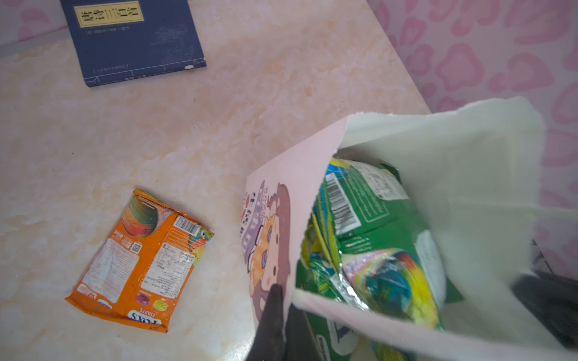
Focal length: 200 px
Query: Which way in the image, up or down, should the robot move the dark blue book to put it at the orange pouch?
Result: Down.
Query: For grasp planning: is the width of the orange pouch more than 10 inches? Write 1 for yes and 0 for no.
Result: 0
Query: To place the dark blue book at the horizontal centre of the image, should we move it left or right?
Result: Right.
